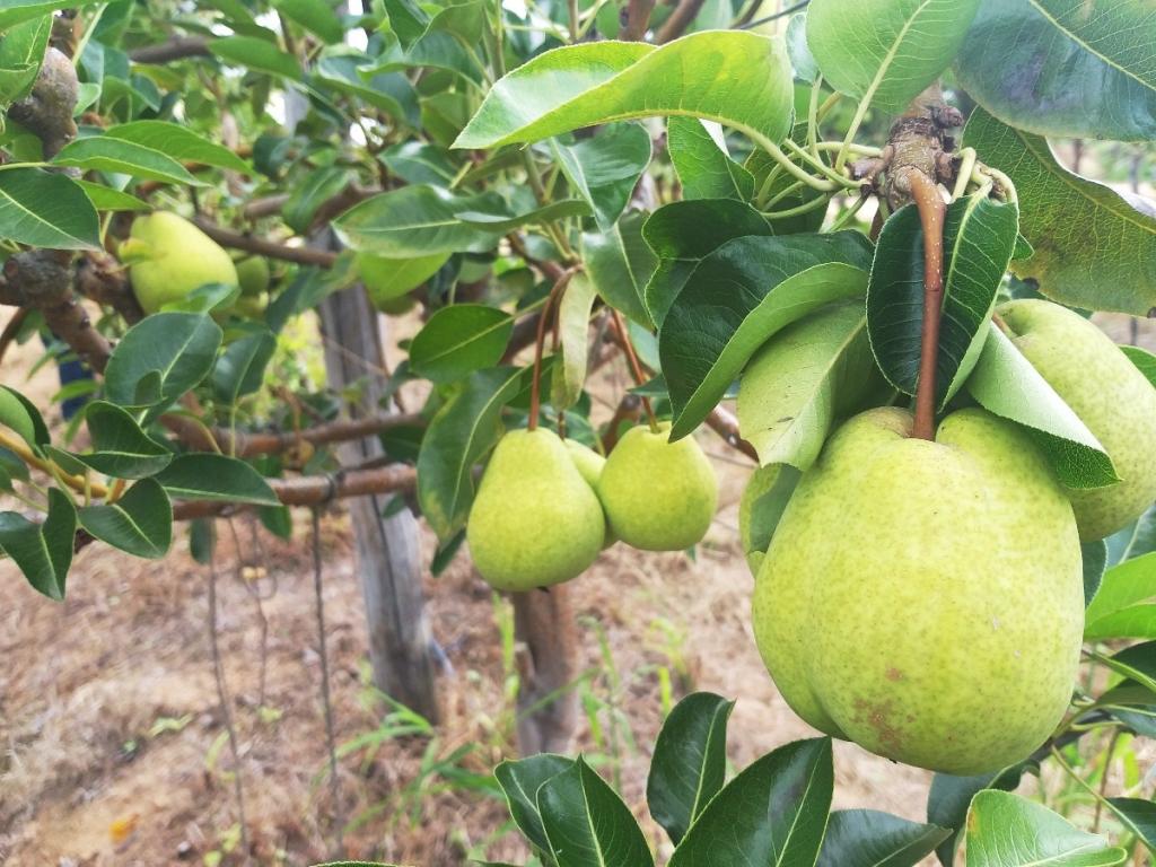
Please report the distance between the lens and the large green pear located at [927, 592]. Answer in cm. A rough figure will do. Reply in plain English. Its depth is about 27 cm.
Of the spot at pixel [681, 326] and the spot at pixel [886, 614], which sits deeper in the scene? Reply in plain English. The spot at pixel [681, 326] sits farther back.
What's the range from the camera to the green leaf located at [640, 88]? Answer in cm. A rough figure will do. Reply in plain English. 29 cm, roughly.
